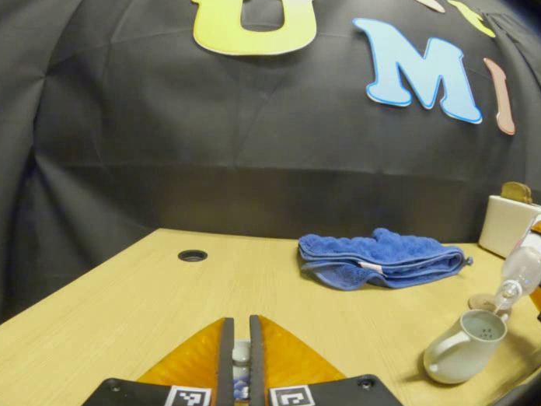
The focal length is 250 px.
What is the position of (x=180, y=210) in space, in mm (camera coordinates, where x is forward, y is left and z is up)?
(583, 220, -20)

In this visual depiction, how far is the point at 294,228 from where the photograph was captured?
589 millimetres

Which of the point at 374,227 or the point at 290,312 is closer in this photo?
the point at 290,312

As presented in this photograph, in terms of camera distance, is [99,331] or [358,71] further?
[358,71]

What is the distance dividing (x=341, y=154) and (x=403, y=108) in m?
0.221

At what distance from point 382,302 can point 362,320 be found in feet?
0.221

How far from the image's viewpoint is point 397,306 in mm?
306

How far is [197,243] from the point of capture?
1.747ft

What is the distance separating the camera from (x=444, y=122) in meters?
0.502

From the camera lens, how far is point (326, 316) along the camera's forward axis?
288mm

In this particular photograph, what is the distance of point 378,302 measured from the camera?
12.72 inches

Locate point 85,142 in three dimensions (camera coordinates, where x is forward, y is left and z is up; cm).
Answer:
(48.2, 46.0, 18.1)

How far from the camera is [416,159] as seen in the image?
527 millimetres

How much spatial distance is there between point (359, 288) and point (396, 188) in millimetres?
308

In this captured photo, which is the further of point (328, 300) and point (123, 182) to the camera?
point (123, 182)

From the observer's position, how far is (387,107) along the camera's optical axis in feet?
1.683

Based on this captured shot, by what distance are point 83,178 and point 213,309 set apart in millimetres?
520

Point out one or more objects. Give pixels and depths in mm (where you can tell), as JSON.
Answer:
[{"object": "teapot", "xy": [463, 349]}, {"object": "bench", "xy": [115, 314], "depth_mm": 230}, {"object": "bottle", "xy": [519, 271]}, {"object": "blue towel", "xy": [379, 258], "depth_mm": 416}]
